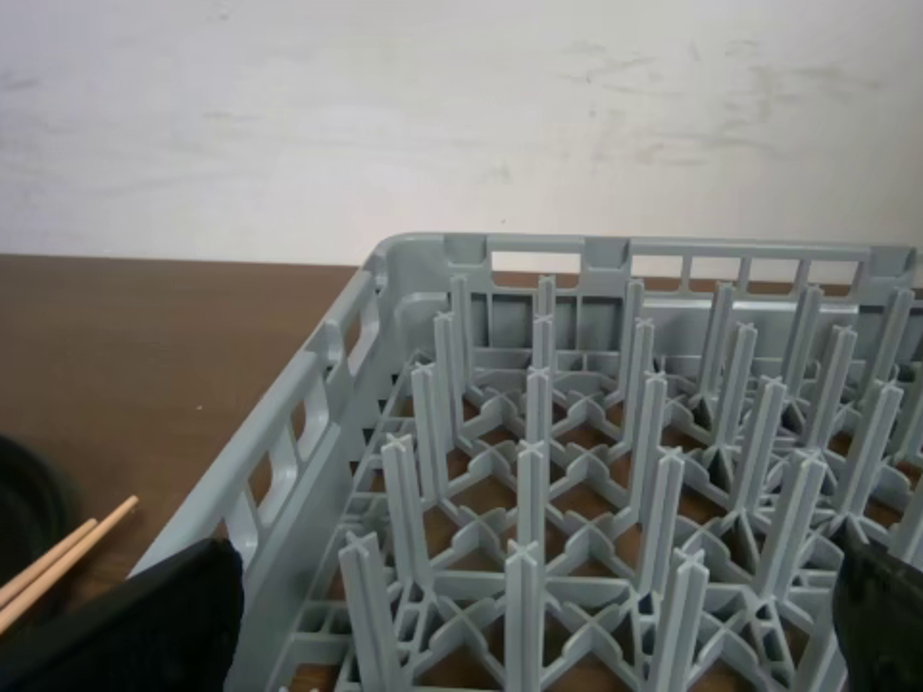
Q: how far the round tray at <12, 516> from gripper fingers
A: About 358 mm.
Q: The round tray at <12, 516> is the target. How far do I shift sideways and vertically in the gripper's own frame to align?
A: Left by 273 mm; down by 144 mm.
